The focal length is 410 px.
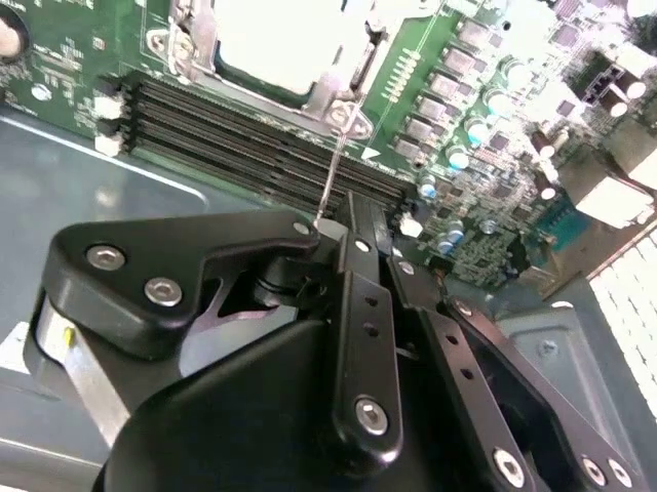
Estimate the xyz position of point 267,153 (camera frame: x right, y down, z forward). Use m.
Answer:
(-0.029, -0.044, 0.197)

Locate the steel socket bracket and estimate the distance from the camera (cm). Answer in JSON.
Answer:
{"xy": [194, 46], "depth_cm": 16.3}

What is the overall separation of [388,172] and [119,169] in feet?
0.44

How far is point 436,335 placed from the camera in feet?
0.29

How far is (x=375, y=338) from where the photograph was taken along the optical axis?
79 mm

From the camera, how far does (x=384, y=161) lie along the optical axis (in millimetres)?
194

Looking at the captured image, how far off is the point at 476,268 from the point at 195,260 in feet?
0.62

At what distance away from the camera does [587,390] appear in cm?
15.3

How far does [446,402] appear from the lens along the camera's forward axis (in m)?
0.07

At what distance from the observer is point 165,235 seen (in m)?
0.08

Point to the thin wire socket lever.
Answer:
[332,170]

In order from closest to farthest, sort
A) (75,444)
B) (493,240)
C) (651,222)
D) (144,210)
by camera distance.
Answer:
(75,444) < (651,222) < (144,210) < (493,240)

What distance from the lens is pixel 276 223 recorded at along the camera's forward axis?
0.11m

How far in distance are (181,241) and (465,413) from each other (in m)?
0.06

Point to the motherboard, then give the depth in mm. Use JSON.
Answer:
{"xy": [395, 107], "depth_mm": 176}

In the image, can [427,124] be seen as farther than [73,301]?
Yes

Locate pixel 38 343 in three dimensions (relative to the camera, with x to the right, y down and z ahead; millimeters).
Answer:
(-54, 19, 76)

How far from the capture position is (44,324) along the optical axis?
0.07 metres

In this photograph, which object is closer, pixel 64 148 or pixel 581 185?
pixel 581 185

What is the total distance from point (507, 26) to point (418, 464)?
154 millimetres
